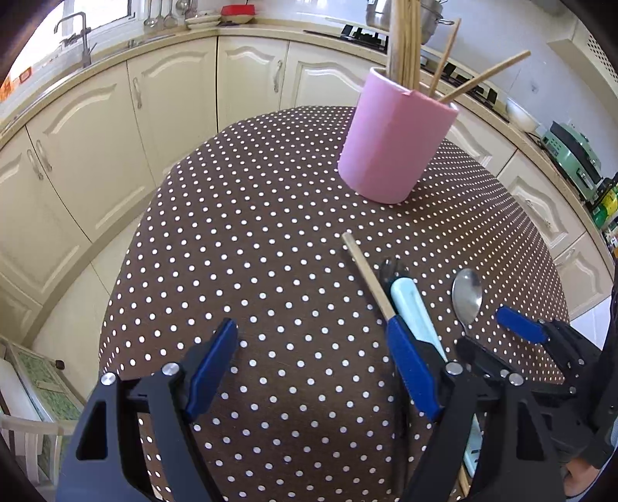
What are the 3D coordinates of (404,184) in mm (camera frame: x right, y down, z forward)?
(82, -64, 189)

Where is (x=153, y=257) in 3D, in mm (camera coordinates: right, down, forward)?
(-110, 0, 141)

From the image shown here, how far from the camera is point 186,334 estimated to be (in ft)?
0.397

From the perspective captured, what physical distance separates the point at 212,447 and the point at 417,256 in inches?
7.83

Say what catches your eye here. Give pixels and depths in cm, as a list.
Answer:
- loose chopstick (367, 276): 15.2 cm
- dotted table (231, 231): 16.4 cm

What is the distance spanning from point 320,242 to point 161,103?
982 millimetres

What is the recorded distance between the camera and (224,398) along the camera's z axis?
4.22 inches

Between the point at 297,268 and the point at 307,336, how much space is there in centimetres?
4.6

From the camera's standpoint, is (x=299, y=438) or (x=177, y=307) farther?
(x=177, y=307)

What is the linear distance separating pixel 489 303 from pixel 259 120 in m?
0.327

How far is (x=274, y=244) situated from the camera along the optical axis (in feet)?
0.540

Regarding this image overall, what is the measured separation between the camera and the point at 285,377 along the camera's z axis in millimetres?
120

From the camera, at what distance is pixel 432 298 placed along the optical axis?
164mm

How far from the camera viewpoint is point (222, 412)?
0.103 meters

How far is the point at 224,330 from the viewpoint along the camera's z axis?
10.4 cm

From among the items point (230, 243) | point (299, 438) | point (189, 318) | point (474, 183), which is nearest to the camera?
point (299, 438)

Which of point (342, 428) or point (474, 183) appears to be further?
point (474, 183)

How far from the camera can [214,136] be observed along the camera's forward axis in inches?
8.94
